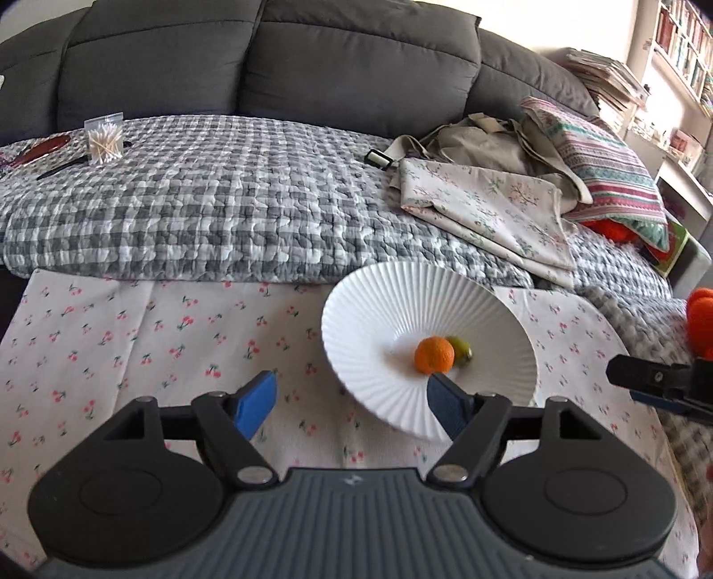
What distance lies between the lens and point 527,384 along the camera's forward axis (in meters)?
0.27

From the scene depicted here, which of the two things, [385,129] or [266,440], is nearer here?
[266,440]

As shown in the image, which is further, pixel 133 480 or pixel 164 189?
pixel 164 189

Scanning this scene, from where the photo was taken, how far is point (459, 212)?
42.1 centimetres

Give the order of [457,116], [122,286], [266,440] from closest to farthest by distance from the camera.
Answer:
[266,440] < [122,286] < [457,116]

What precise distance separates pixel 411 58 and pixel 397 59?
0.04m

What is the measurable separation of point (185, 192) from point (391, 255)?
26.0cm

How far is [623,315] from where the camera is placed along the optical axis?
38.0cm

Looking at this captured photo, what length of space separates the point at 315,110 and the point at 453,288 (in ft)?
1.90

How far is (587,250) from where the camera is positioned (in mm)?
507

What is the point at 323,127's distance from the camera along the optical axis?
70.4cm

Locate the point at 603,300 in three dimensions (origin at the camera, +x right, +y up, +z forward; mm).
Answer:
(396, -3, 414)

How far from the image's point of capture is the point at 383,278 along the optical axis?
1.164 ft

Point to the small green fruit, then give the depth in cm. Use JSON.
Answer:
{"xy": [461, 349], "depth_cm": 31.7}

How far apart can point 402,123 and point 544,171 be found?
355 mm

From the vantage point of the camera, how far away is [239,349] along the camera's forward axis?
0.29 metres

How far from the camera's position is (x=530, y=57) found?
71.7 cm

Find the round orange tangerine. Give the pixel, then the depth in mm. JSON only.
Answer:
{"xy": [433, 355], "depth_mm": 297}

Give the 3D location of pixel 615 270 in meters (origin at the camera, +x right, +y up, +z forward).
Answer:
(0.524, 0.057, 0.506)
